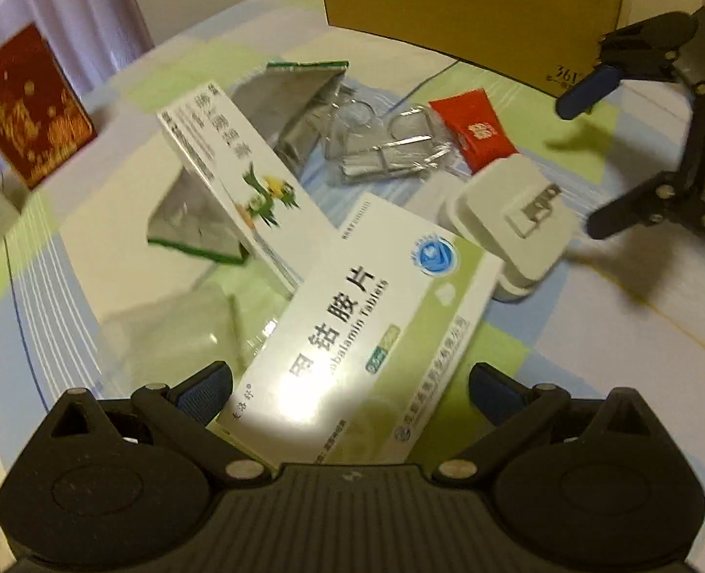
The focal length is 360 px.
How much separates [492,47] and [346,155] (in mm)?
198

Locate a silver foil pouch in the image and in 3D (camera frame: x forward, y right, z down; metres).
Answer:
[286, 103], at (0.225, -0.045, -0.125)

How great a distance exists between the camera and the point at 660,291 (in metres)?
0.169

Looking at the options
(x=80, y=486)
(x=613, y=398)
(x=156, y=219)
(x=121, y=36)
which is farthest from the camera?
(x=121, y=36)

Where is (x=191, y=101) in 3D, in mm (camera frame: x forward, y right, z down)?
(166, -87, -100)

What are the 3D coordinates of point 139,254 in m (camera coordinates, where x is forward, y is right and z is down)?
(0.221, -0.147, -0.021)

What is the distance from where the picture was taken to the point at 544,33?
0.225m

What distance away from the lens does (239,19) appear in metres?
0.441

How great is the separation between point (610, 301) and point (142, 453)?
0.222m

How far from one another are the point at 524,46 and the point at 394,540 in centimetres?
35.9

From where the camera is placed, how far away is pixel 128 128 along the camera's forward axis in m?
0.309

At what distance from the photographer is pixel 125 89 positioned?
0.368 m

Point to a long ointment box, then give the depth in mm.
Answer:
(242,171), 171 mm

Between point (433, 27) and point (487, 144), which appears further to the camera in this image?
point (433, 27)

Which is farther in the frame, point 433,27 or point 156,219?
point 433,27

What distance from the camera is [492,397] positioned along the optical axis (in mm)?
111

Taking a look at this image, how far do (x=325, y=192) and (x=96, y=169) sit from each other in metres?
0.245

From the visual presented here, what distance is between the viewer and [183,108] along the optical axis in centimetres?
16.4

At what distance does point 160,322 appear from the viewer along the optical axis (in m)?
0.194
